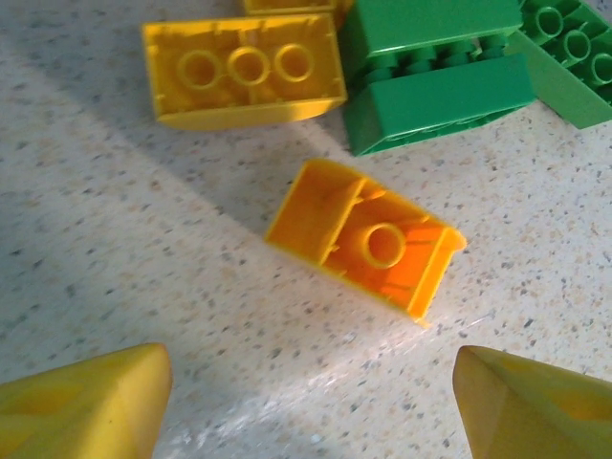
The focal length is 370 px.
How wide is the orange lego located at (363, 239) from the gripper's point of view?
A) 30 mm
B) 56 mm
A) 30 mm
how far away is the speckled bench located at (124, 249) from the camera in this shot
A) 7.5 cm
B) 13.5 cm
B) 13.5 cm
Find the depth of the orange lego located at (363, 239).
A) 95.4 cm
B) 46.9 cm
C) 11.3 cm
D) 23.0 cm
C) 11.3 cm
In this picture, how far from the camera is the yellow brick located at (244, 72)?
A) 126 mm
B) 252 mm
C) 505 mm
A) 126 mm
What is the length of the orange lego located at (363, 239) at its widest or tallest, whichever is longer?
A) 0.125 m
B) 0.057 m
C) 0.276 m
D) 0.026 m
B) 0.057 m
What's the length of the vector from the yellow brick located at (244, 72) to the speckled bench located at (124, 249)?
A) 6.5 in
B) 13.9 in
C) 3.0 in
C) 3.0 in
